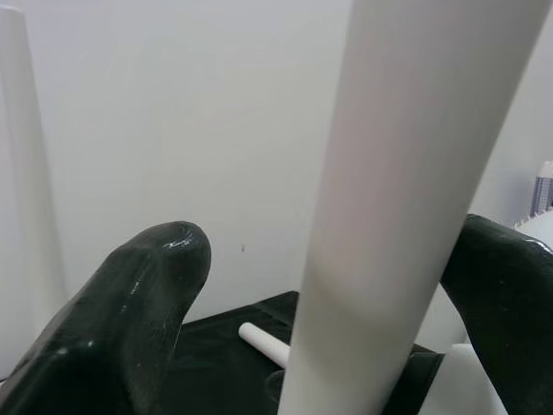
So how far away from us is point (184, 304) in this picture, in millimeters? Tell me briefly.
Point (184, 304) sits 84 millimeters from the camera.
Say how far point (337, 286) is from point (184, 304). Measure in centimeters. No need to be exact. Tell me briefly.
In the real scene, point (337, 286) and point (184, 304) are separated by 3 centimeters, point to point.
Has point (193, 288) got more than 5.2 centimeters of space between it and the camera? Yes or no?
Yes
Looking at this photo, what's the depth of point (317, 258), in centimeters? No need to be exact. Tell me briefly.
The camera is separated from point (317, 258) by 8 centimeters.
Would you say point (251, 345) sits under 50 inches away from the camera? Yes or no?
Yes
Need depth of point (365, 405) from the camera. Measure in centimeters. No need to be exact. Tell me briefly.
The camera is separated from point (365, 405) by 9 centimeters.
